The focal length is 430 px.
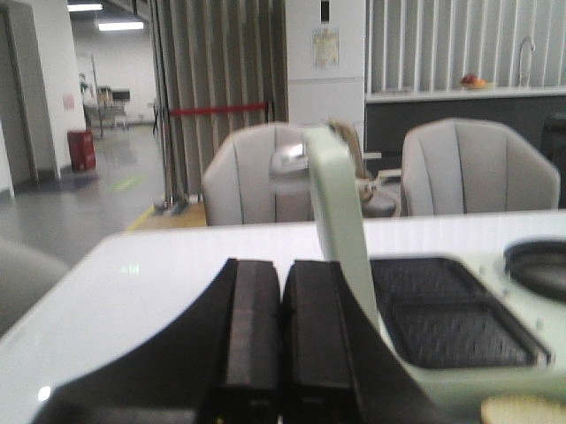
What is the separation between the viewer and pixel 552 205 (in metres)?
1.289

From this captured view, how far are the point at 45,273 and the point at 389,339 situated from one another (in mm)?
578

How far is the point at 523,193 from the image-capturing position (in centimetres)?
133.7

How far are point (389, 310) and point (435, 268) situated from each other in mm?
133

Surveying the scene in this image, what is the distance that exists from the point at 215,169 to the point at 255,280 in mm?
1322

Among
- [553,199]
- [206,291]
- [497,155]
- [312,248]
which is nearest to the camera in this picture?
[206,291]

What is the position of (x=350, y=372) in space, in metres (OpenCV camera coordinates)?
(0.011, 0.030, 0.073)

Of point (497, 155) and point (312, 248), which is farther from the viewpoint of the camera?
point (497, 155)

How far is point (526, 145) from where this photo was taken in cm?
135.4

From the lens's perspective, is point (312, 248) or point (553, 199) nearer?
point (312, 248)

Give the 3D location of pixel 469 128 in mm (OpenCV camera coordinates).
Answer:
(603, -208, 1421)

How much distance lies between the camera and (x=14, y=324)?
0.656 meters

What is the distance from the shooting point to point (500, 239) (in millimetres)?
809

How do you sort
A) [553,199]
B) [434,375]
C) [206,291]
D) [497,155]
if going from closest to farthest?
[206,291] → [434,375] → [553,199] → [497,155]

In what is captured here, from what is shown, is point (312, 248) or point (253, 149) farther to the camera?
point (253, 149)

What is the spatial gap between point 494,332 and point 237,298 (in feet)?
1.340

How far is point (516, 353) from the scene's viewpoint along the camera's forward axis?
38.9 centimetres

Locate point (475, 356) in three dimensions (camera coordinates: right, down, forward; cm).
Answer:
(17.0, 14.6, 38.9)

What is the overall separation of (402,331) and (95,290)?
1.582ft

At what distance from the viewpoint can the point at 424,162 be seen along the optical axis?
1368 mm

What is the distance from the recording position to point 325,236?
351 mm

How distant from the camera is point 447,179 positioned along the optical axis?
4.558 ft

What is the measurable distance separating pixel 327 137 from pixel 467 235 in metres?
0.543
